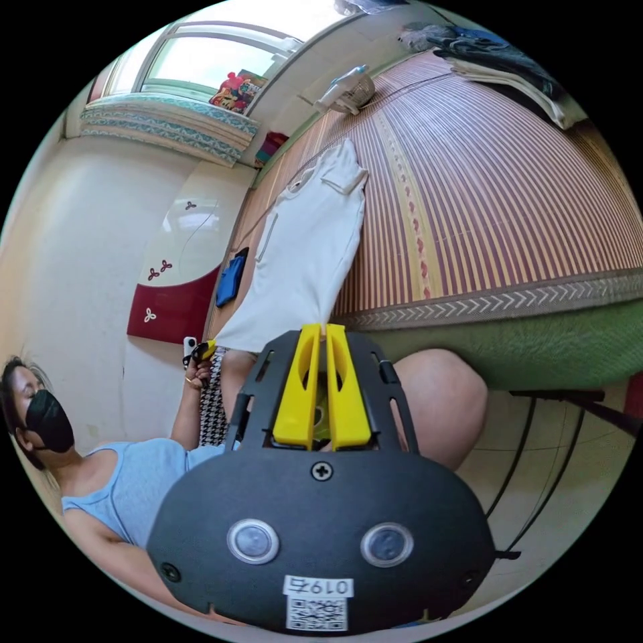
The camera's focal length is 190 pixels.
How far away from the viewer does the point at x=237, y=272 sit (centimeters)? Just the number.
107.8
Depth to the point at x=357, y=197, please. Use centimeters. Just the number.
41.9
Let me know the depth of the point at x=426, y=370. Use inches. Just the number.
8.1
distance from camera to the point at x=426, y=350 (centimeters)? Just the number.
25.0
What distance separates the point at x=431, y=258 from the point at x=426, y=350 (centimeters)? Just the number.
14.7
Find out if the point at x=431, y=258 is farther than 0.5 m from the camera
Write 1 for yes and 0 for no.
0
